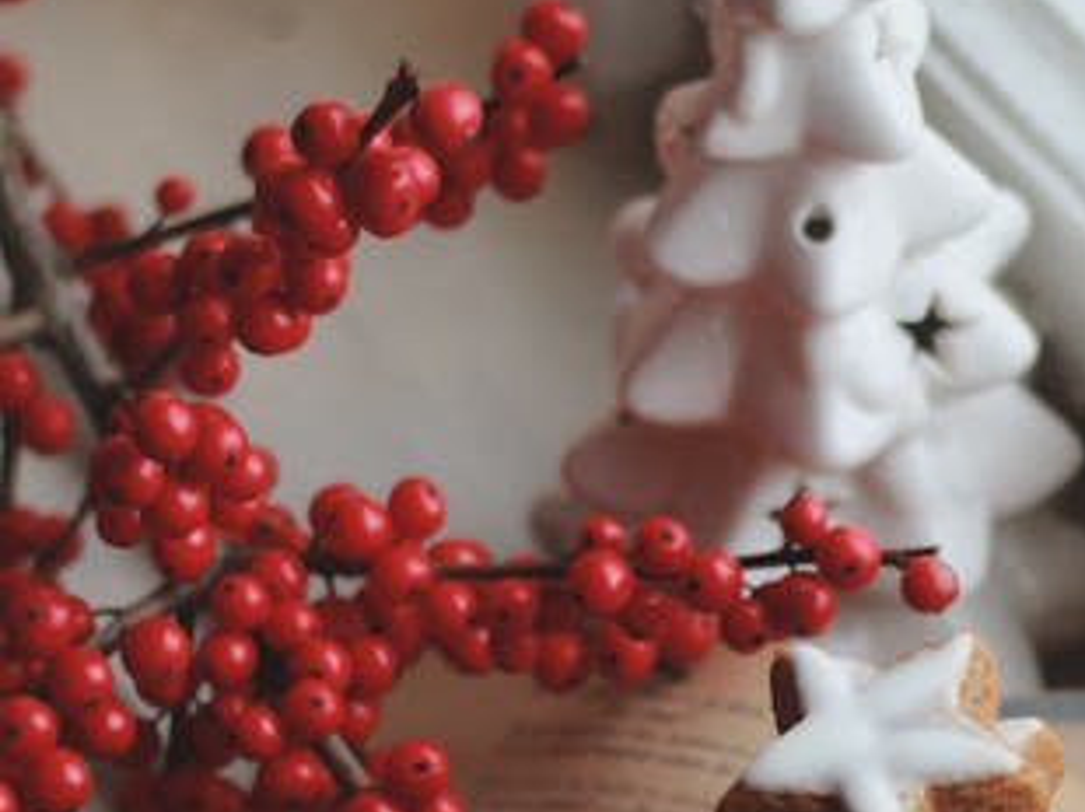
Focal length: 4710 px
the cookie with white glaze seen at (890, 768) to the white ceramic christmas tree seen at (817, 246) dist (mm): 119
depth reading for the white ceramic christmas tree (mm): 804
